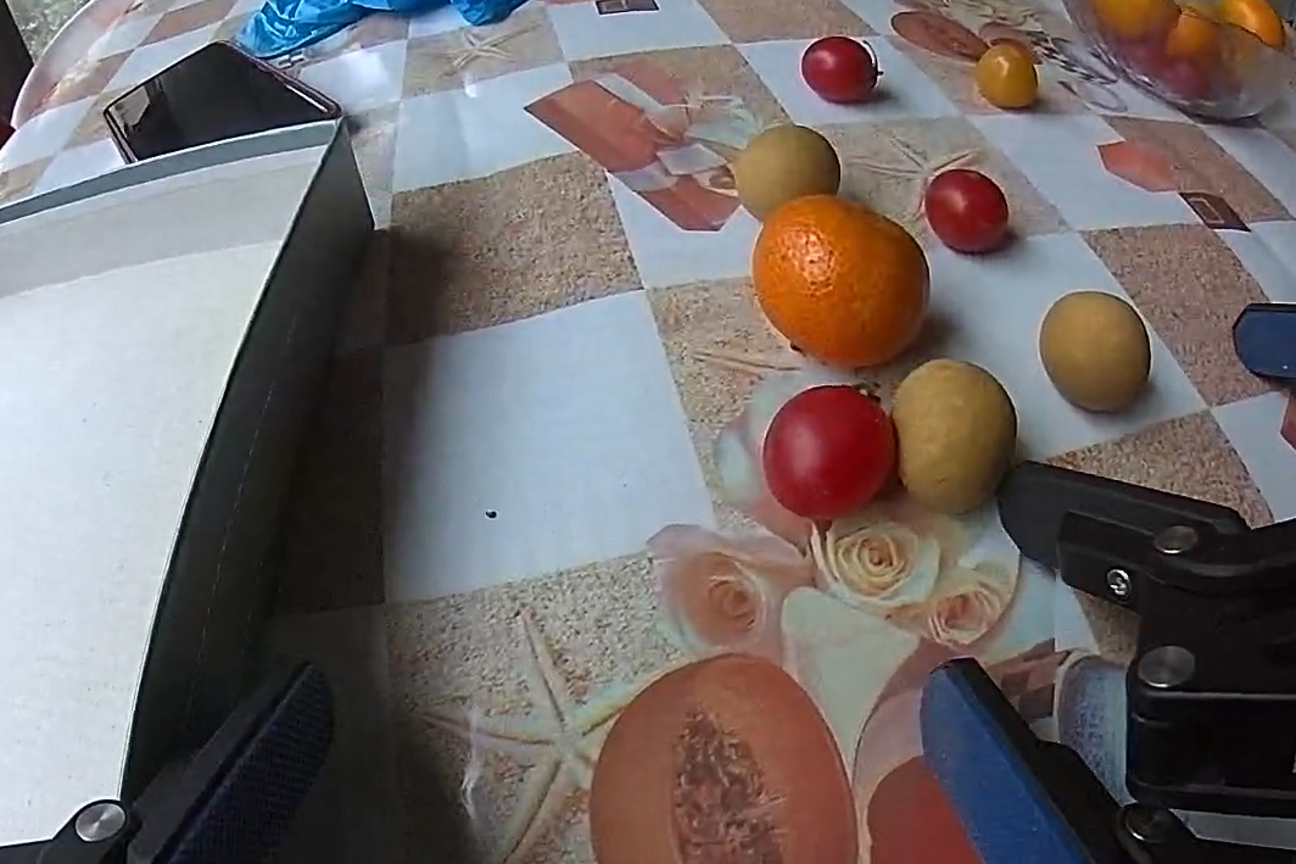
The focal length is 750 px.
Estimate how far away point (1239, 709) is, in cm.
6.6
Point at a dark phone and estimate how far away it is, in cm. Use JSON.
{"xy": [214, 94], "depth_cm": 26.0}
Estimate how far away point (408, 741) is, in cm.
11.7
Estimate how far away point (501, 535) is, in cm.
14.0
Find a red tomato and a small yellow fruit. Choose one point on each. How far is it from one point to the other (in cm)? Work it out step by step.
Red tomato: pixel (831, 440), depth ≈ 12.4 cm
Small yellow fruit: pixel (953, 413), depth ≈ 12.4 cm
Gap across the image ≈ 2.3 cm
Depth gap = 12.4 - 12.4 = 0.0 cm
Distance = √(gap across the image² + depth gap²) = √(2.3² + 0.0²) = 2.3 cm
